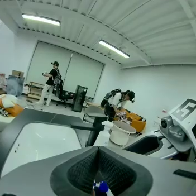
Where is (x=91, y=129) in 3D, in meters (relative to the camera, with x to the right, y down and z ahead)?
(-0.028, 0.140, 0.360)

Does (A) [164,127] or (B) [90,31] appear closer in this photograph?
(A) [164,127]

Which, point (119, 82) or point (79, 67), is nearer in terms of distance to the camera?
point (79, 67)

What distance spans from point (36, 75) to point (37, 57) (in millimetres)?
855

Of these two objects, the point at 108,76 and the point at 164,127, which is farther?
the point at 108,76

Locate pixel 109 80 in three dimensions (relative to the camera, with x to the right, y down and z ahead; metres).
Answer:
(0.623, -1.008, 4.704)

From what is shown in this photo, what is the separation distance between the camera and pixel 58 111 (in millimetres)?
2772

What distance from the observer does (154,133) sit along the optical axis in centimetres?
16.5

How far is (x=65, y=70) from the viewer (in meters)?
3.92

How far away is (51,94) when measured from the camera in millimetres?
3009

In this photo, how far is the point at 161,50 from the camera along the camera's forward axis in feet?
7.33

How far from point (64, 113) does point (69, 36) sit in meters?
3.28

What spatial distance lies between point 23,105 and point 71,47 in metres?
3.37

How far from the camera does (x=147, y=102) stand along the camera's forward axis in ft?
9.99

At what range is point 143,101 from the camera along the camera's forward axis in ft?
10.64

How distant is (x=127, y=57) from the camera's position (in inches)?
116.52

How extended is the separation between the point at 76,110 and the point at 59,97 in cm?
95.5
